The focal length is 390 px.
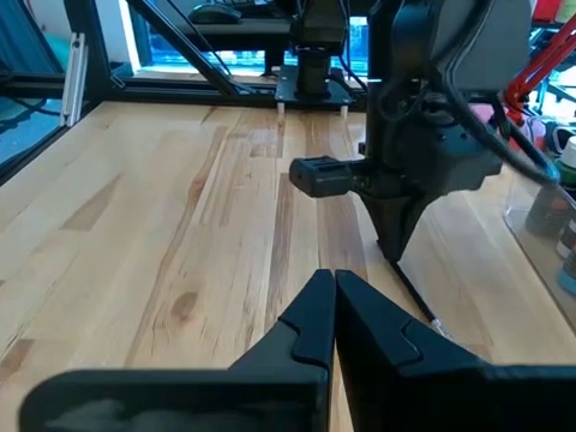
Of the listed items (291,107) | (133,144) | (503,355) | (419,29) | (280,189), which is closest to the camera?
(419,29)

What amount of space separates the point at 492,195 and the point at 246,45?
27.42 inches

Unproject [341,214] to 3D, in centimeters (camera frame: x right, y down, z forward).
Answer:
(5.9, -0.2, 42.3)

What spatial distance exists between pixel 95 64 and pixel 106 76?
2.3 cm

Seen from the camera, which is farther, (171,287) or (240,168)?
(240,168)

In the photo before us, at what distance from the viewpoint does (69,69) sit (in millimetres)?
607

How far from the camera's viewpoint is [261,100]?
2.187 ft

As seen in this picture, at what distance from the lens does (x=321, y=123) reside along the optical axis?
24.60 inches

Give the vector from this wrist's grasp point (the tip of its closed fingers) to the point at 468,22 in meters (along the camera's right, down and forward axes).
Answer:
(0.084, -0.124, 0.099)

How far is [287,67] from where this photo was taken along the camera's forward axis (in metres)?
0.762

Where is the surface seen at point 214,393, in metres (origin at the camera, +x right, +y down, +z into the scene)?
(-0.006, 0.016, 0.034)

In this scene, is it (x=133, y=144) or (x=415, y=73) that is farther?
(x=133, y=144)

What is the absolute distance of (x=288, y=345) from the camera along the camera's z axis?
0.063 meters

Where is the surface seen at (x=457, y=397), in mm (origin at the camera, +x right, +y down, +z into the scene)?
(18, 19, 39)

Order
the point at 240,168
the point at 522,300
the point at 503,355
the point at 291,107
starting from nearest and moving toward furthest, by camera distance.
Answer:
the point at 503,355
the point at 522,300
the point at 240,168
the point at 291,107

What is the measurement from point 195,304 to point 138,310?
4.4 cm

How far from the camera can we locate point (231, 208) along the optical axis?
16.86 inches

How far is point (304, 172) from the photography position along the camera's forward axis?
29.2 cm

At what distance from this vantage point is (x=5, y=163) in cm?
49.0

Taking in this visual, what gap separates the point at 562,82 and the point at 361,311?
4.029 meters

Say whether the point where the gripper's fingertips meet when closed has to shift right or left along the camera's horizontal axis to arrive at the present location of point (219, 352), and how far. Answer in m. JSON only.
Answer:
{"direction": "left", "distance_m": 0.064}

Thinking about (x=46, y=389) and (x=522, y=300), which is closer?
(x=46, y=389)

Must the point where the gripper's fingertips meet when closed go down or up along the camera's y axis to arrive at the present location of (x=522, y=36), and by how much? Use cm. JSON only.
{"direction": "up", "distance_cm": 12.1}

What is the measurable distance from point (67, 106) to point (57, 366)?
460mm

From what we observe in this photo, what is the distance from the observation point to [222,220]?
0.409m

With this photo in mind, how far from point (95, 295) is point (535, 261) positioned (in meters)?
0.399

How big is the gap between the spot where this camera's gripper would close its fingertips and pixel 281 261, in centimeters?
25.5
